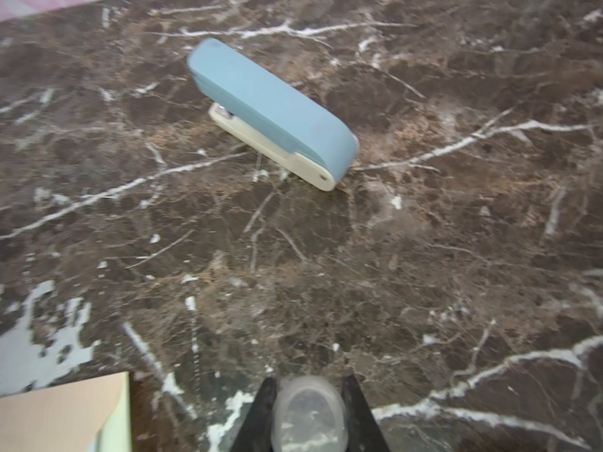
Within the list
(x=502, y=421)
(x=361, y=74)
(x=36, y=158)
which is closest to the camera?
(x=502, y=421)

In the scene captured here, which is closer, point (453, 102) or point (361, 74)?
point (453, 102)

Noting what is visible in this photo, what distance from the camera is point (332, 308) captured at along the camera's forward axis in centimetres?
19.3

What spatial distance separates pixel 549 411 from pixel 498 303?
0.209ft

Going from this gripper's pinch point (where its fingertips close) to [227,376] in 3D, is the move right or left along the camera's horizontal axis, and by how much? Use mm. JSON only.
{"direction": "left", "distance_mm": 56}

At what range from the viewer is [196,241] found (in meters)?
0.227

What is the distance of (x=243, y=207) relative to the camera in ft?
0.757

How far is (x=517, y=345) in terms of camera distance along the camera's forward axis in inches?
6.67

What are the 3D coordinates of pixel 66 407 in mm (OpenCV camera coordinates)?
(-182, 131, 199)

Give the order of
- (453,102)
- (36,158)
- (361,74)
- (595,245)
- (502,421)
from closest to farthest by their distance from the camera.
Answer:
(502,421), (595,245), (453,102), (361,74), (36,158)

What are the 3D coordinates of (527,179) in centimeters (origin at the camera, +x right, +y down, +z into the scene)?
(18.4, -3.6, 20.3)

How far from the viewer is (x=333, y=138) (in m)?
0.186

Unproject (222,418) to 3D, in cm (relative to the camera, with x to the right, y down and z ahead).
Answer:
(-5.6, 12.9, 18.1)

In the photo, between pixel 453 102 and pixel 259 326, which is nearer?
pixel 259 326

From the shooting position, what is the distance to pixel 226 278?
0.213 metres

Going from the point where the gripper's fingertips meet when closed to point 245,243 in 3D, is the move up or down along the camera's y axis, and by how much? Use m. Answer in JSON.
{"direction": "up", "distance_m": 0.037}

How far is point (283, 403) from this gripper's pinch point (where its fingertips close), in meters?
0.015

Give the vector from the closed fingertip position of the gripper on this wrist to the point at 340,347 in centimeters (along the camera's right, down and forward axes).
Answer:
(2.7, 3.2, 9.0)

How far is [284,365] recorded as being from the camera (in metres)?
0.186

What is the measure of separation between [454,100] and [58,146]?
0.417m

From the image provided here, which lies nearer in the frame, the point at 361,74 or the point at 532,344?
the point at 532,344

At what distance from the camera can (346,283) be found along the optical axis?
0.648 ft

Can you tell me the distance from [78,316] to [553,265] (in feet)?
1.250

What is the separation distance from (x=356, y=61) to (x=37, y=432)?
408mm

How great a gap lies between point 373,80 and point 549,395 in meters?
0.271

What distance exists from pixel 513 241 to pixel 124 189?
1.136 ft

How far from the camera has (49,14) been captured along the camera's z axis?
1.215ft
